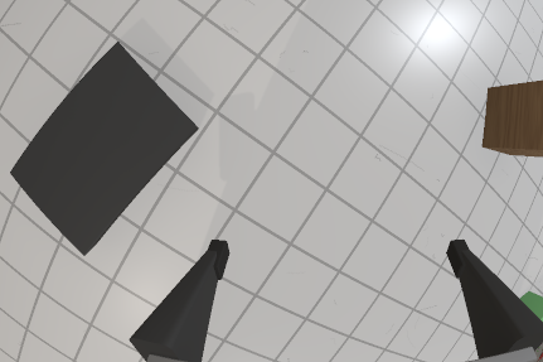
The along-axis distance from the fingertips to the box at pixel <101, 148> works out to 2 cm.
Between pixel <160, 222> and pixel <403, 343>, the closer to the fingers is pixel <160, 222>.
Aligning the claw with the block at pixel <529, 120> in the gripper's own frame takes 15 cm to the right and 3 cm up.
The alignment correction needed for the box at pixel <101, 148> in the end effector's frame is 12 cm to the left and 4 cm up.
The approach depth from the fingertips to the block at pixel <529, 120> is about 9 cm.
